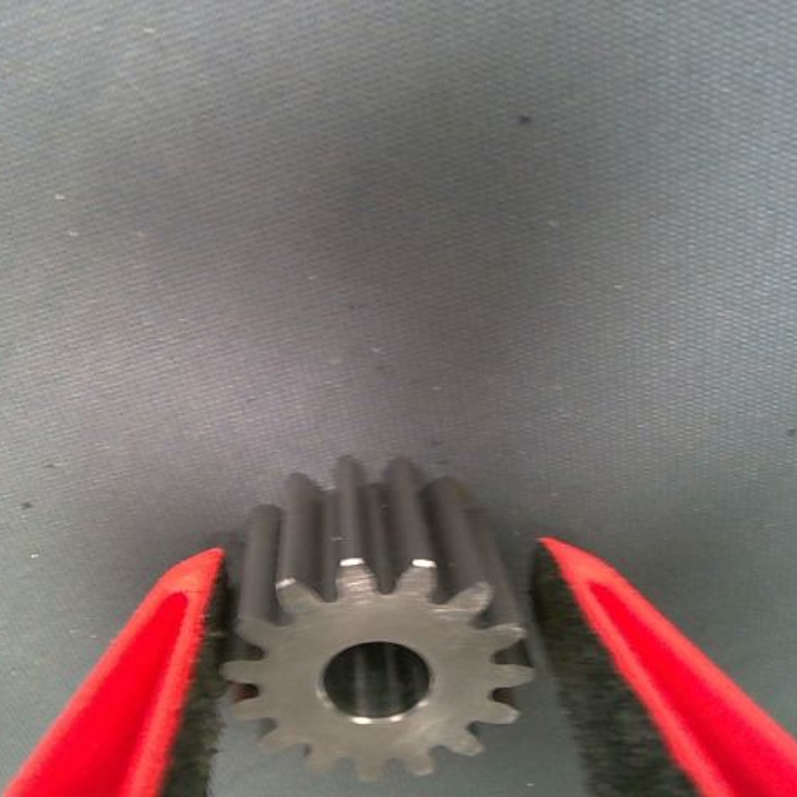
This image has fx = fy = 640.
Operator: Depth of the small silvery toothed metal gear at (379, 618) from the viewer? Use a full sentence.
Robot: Along the camera's viewing axis, the small silvery toothed metal gear at (379, 618) is 3.1 inches out.
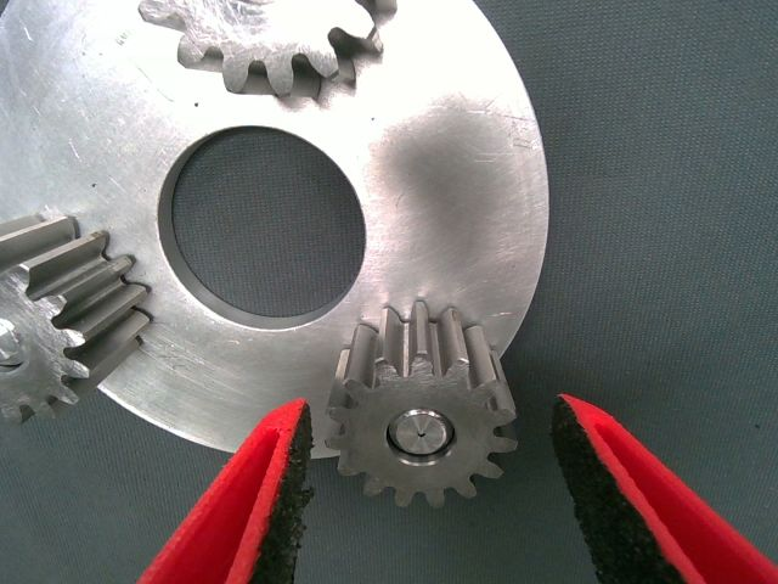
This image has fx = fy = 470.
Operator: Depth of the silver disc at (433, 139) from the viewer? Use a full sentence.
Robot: Along the camera's viewing axis, the silver disc at (433, 139) is 4.1 inches out.
